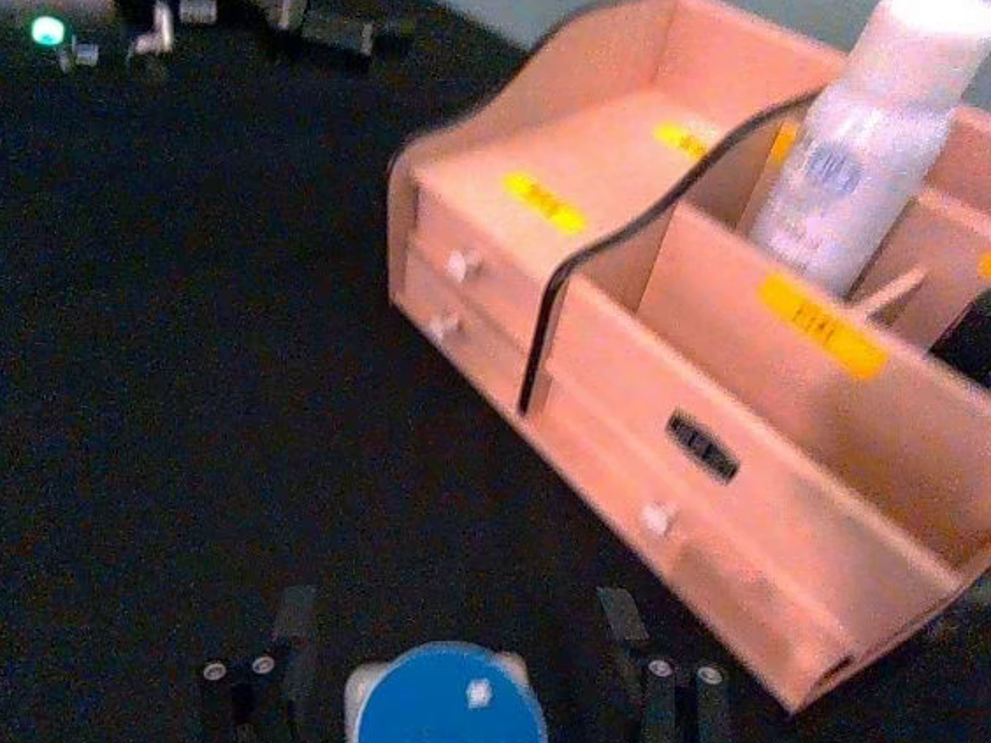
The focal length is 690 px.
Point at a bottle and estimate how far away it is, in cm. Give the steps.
Pixel: (875, 129)
Edges: (822, 91), (935, 159)
Span in pixels = √((935 - 822)² + (159 - 91)²) = 132 px
True span ≈ 4.3 cm
Distance = focal length × true span / span in pixels = 690 × 4.3 / 132 = 22.5 cm
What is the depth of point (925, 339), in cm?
28.2
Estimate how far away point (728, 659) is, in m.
0.265
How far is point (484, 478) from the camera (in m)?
0.316
